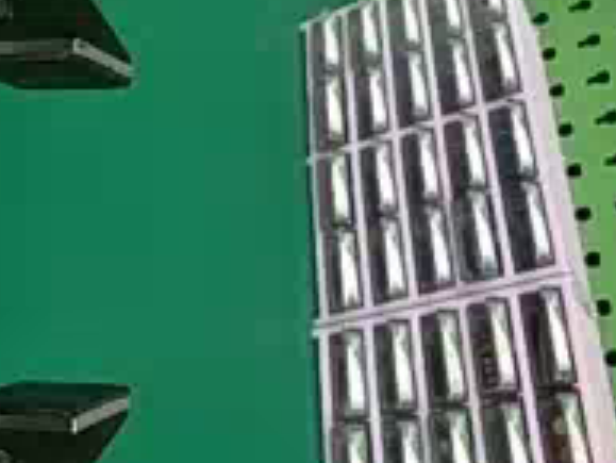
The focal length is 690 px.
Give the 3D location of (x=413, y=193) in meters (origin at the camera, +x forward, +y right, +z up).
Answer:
(0.596, 0.093, 0.033)

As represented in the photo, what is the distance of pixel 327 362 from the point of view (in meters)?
0.582

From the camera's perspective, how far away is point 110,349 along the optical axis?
420mm

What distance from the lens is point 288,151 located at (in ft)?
2.116

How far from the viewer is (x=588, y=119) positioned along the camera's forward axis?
694mm

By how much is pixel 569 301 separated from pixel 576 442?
102mm

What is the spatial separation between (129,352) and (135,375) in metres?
0.014

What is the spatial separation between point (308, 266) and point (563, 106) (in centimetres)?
33.4

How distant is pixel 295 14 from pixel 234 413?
16.84 inches

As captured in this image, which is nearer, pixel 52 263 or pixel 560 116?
pixel 52 263

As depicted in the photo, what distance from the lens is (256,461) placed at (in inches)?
19.60

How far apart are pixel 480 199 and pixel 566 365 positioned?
0.151 meters

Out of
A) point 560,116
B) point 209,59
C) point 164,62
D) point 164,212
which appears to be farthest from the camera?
point 560,116

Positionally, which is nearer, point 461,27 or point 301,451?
point 301,451

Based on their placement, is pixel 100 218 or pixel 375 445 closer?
pixel 100 218

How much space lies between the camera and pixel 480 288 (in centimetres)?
53.6

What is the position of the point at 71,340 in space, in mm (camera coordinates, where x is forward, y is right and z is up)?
(400, -126, -59)

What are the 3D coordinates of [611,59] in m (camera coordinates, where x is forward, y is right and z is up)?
(0.703, 0.327, 0.187)

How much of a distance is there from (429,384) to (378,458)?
69mm

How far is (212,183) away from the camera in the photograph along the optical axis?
540 millimetres

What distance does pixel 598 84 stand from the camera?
70.1cm

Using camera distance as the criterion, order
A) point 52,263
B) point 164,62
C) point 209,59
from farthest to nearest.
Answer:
point 209,59, point 164,62, point 52,263

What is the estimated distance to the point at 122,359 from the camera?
1.396ft
